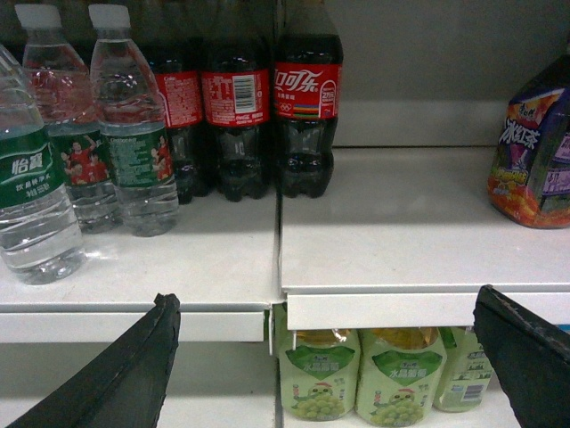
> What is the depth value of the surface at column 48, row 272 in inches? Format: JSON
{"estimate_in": 12.7}
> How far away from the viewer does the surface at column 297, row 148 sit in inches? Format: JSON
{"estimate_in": 16.9}
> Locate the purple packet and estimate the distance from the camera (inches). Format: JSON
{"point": [533, 152], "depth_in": 14.3}
